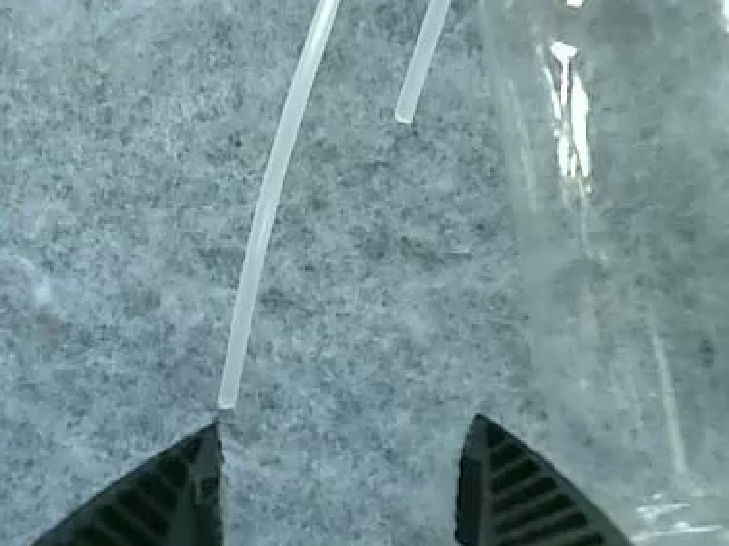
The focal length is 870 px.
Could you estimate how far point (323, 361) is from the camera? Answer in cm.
About 13.6cm
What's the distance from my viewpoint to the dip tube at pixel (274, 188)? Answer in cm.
About 13.9cm
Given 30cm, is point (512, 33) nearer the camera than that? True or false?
True
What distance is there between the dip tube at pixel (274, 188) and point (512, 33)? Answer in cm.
About 4.5cm
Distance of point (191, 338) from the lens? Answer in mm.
About 135mm
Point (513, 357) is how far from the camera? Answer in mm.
About 137mm
